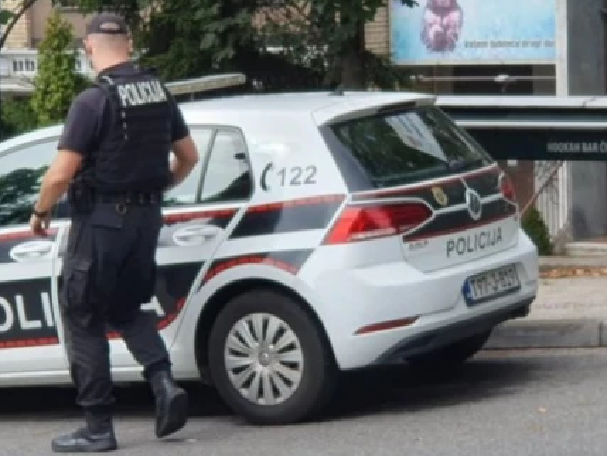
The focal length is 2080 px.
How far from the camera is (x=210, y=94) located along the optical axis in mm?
16283

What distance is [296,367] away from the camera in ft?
31.1

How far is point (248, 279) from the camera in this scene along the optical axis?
31.2 feet

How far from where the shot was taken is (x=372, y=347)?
937 cm

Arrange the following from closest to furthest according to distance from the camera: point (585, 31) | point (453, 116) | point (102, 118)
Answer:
point (102, 118) → point (453, 116) → point (585, 31)

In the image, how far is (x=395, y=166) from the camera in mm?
9706

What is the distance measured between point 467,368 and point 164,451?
2308mm

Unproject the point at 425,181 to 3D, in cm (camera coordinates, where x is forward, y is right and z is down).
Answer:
(967, 57, -21)

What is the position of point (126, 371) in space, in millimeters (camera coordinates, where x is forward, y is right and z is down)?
(9800, -833, 676)

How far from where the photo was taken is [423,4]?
2199 cm

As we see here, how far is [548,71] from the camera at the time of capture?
2175cm

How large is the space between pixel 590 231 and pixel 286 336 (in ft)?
40.3

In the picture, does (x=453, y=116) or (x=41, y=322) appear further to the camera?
(x=453, y=116)

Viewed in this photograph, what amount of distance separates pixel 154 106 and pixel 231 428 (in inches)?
65.0

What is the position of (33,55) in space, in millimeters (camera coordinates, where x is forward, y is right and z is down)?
(25394, -3299, -2098)

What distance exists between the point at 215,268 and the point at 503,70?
501 inches

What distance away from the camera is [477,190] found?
32.9ft

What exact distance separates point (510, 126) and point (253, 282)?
27.1ft

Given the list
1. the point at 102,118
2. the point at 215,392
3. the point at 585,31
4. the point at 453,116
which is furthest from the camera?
the point at 585,31

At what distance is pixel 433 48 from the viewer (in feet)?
72.7

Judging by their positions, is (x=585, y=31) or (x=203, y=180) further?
(x=585, y=31)

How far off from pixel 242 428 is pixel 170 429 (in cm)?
53
